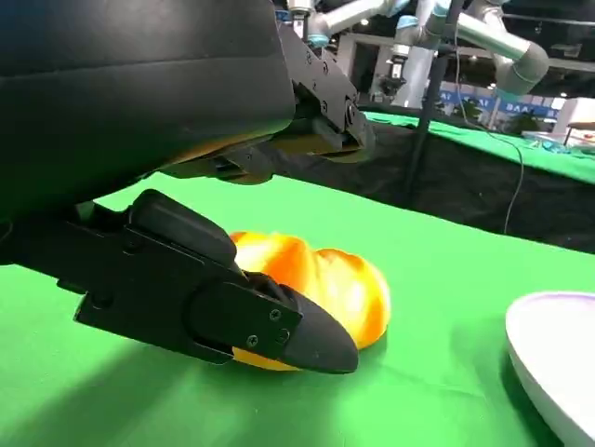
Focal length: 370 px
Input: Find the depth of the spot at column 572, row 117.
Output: 165.2 cm.
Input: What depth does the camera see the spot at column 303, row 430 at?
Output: 13.3 cm.
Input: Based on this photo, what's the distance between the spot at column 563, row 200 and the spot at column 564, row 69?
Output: 562.0 cm.
